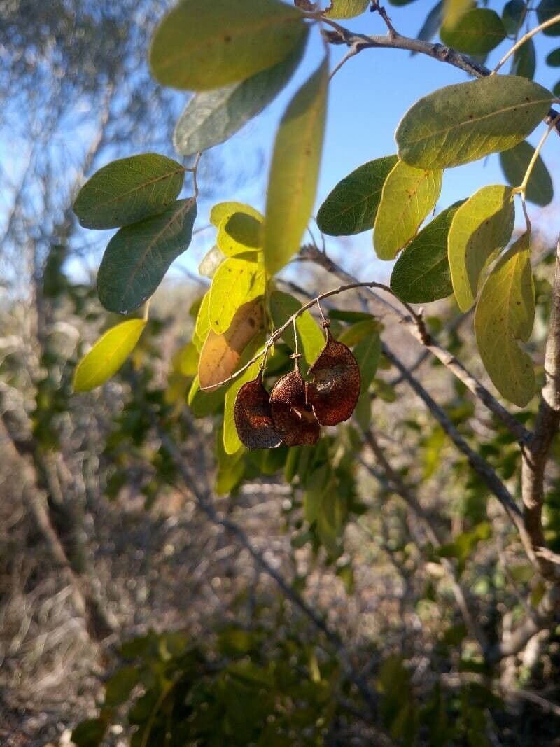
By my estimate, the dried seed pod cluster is 25 centimetres from the camera.
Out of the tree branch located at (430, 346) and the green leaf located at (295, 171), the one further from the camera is the tree branch.
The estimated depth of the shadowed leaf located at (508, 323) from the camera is 25 centimetres.
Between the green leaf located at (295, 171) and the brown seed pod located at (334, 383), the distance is 9 centimetres.
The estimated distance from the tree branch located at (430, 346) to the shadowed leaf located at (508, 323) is 5 centimetres.
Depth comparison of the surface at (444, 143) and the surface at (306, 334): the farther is the surface at (306, 334).
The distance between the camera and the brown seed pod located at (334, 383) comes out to 25 centimetres.
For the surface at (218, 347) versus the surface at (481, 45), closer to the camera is the surface at (218, 347).
